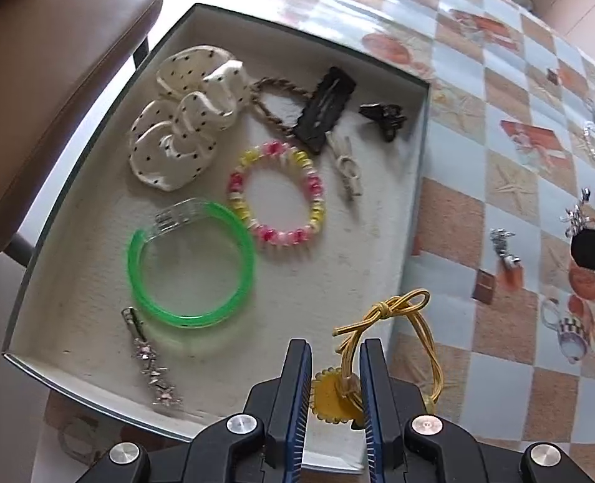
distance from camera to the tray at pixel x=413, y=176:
0.257 m
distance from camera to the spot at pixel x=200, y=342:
0.215 m
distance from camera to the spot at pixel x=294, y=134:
0.257 m
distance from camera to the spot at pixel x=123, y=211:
0.230 m
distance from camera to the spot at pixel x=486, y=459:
0.066 m
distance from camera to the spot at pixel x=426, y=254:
0.268 m
